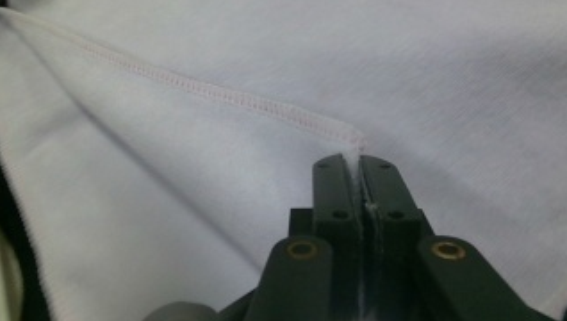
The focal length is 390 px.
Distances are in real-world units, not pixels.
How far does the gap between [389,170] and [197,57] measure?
130 millimetres

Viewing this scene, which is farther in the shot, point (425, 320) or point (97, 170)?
point (97, 170)

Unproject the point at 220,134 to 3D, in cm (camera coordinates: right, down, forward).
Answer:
(-2.6, -1.1, 16.3)

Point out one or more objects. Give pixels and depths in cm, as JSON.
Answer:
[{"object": "towel", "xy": [475, 57], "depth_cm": 13.9}]

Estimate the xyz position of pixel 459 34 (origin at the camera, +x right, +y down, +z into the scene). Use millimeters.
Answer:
(71, -51, 150)

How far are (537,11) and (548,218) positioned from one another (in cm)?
9.4

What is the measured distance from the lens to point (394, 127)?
0.134 meters

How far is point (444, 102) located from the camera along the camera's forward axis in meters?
0.133

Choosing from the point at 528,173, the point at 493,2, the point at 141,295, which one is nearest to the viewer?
the point at 528,173

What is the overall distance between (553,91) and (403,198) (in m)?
0.079

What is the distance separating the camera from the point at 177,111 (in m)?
0.177

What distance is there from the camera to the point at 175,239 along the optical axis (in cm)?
14.3

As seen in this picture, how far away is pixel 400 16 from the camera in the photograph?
167 mm

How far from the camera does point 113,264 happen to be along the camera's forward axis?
145 millimetres

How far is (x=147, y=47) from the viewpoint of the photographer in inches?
8.33

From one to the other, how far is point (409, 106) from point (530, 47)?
48 millimetres

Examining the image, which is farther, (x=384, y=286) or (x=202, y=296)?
(x=202, y=296)

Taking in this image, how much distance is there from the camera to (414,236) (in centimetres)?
7.4
